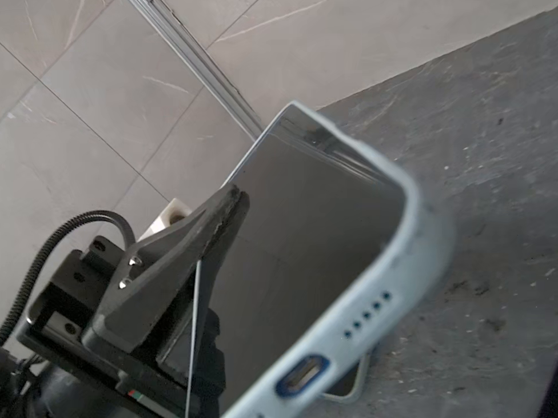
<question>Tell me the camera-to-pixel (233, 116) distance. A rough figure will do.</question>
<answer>Around 95 cm.</answer>
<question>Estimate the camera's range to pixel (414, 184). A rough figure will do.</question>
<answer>Around 8 cm.</answer>
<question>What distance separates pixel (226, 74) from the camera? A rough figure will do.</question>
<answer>Around 90 cm.</answer>
